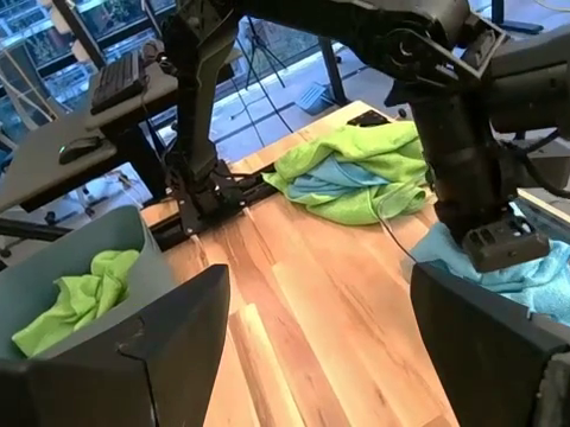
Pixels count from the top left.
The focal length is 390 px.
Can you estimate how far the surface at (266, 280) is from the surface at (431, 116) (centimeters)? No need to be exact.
35 centimeters
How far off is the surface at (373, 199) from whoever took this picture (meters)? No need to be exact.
0.60 meters
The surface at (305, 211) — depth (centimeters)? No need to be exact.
67 centimeters
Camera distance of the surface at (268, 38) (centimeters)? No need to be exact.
348 centimeters
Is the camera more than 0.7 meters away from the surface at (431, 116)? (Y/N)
N
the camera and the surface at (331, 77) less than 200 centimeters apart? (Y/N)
N
